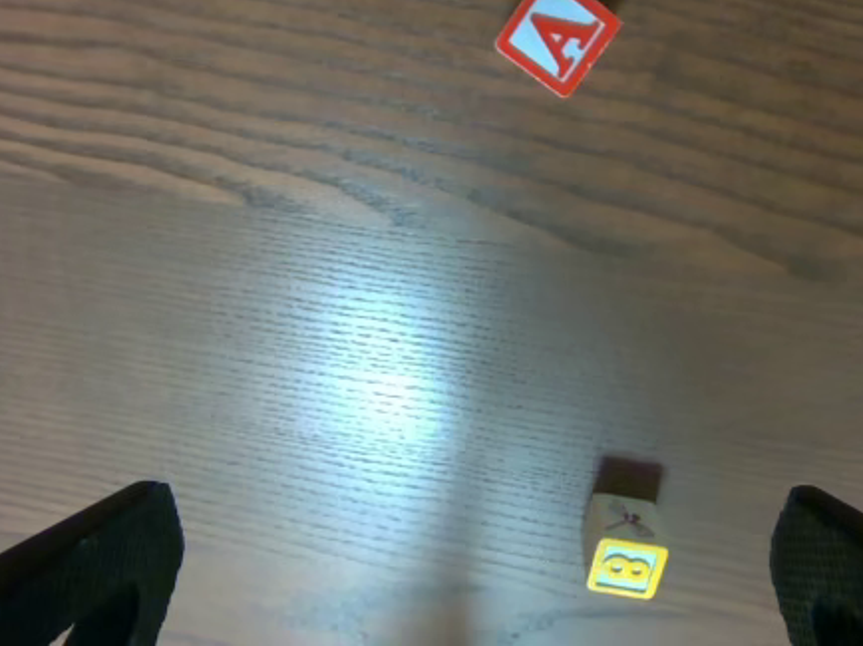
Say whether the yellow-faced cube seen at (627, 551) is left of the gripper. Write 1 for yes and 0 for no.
0

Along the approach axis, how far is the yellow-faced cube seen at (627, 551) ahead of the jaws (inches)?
4.9

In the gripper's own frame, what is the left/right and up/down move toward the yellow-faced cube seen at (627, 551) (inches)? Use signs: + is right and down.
2.6, 5.8

